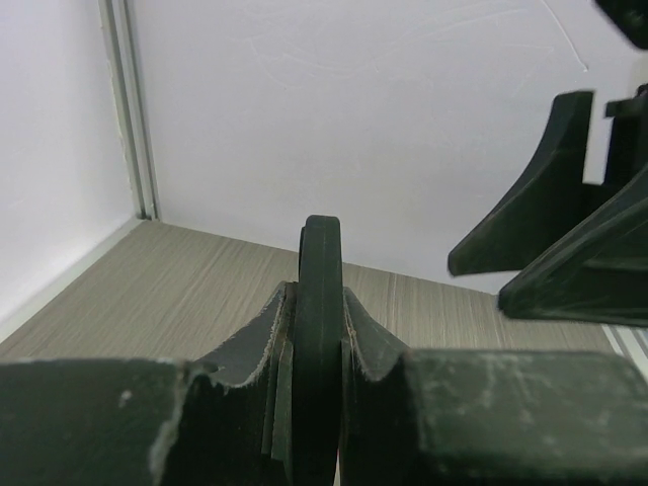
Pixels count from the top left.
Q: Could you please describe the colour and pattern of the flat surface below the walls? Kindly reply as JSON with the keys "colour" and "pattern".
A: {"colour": "grey-brown", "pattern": "fine streaks like wood grain"}
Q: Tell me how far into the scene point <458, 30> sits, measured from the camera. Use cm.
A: 47 cm.
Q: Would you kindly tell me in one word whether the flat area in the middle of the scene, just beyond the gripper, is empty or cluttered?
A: Empty
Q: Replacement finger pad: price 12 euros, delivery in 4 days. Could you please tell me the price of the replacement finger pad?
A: 12 euros
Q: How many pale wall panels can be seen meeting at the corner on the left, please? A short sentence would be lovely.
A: Two pale wall panels meet at the corner.
